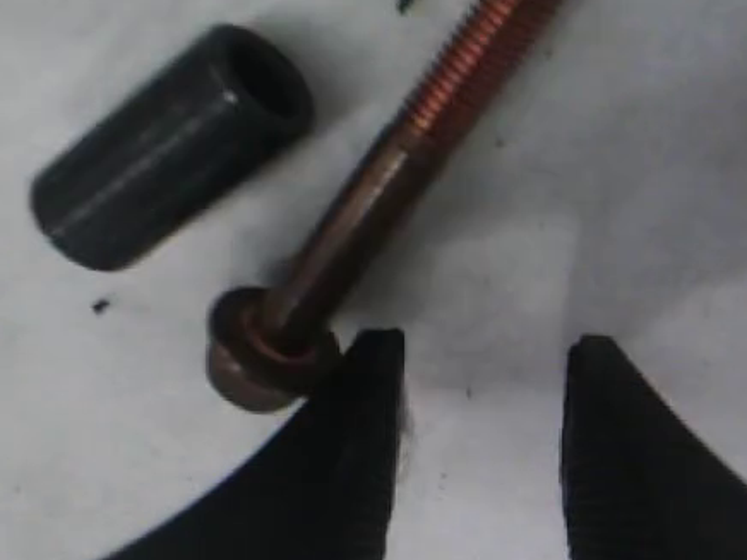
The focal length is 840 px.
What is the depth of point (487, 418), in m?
0.138
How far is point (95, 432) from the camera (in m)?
0.144
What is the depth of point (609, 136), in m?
0.115
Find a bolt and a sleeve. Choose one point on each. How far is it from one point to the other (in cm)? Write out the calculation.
Bolt: pixel (394, 165), depth ≈ 11.0 cm
Sleeve: pixel (172, 146), depth ≈ 10.3 cm
Gap across the image ≈ 2.6 cm
Depth gap = 11.0 - 10.3 = 0.7 cm
Total distance = sqrt(gap across the image^2 + depth gap^2) = sqrt(2.6^2 + 0.7^2) = 2.7 cm
